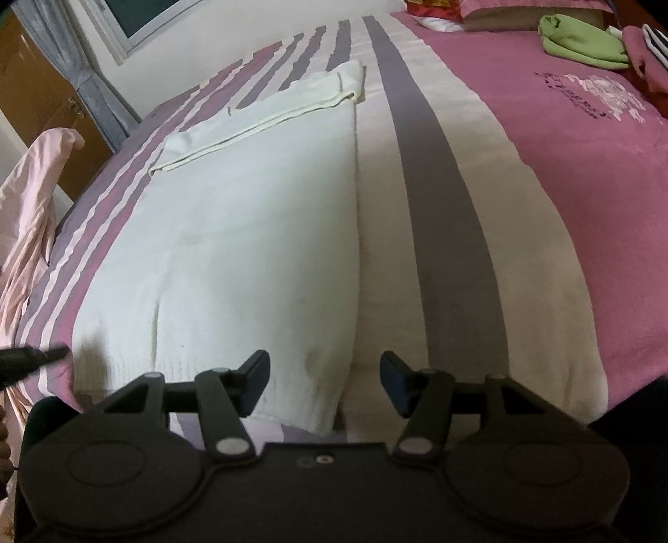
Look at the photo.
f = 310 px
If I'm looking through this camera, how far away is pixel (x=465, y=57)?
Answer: 38.9 centimetres
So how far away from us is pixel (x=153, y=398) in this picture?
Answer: 7.1 centimetres
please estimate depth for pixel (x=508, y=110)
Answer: 26.2 centimetres
